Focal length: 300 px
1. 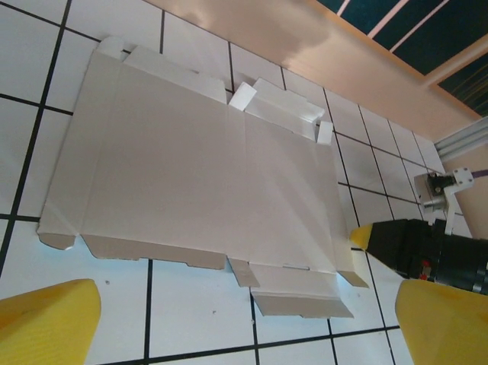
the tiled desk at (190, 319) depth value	25 cm
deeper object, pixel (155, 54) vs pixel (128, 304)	pixel (155, 54)
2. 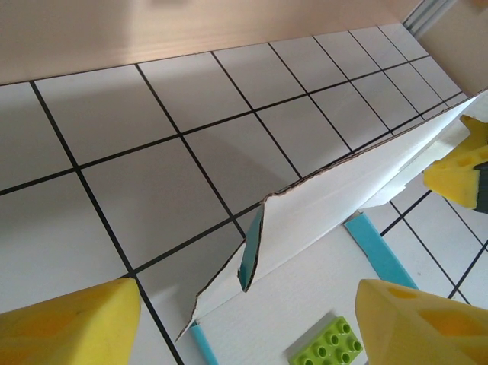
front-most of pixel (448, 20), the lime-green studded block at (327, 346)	the lime-green studded block at (327, 346)
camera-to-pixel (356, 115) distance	43 cm
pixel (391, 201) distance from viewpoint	38 cm
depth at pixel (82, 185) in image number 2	25 cm
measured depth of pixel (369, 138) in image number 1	56 cm
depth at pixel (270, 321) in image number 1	29 cm
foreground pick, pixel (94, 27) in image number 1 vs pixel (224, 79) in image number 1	pixel (94, 27) in image number 1
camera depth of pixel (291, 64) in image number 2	43 cm
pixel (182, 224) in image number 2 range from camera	26 cm
